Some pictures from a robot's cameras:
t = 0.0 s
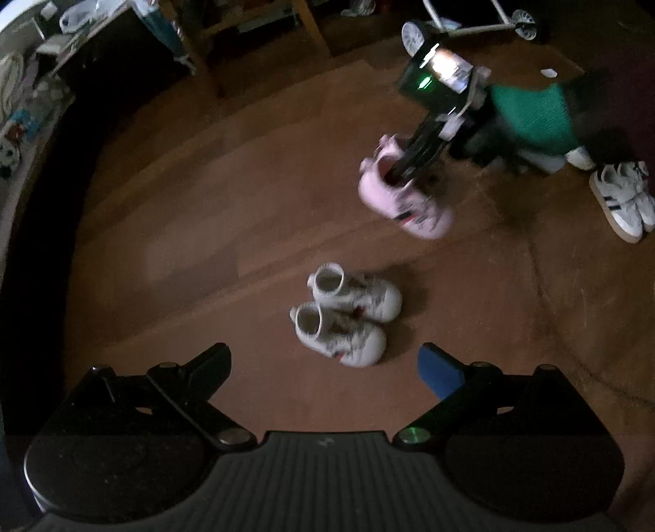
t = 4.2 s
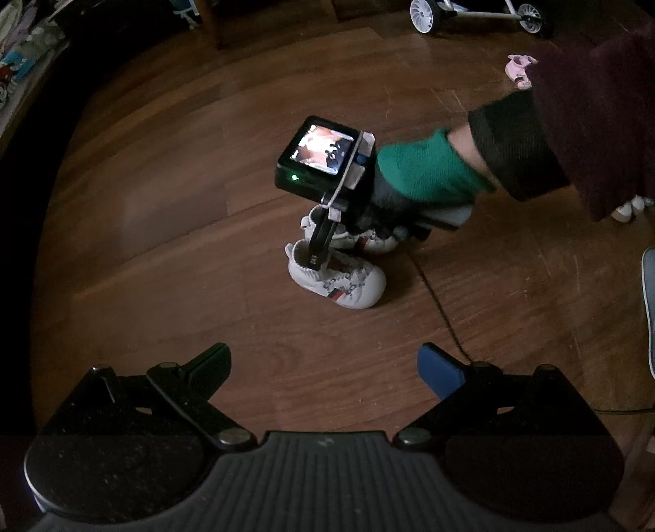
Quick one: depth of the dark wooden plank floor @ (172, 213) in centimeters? 50.9 cm.
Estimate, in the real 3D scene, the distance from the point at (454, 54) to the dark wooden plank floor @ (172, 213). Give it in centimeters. 75.8 cm.
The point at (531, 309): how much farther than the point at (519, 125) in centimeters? 22.7 cm.
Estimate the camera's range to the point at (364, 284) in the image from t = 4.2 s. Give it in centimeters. 39.9 cm.
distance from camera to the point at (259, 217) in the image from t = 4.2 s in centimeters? 47.6 cm.
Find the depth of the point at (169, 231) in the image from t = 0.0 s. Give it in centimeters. 64.6 cm.
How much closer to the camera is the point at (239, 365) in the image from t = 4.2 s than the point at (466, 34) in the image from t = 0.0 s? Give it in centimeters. 29.2 cm.
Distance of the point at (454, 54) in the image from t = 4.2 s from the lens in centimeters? 58.2 cm.
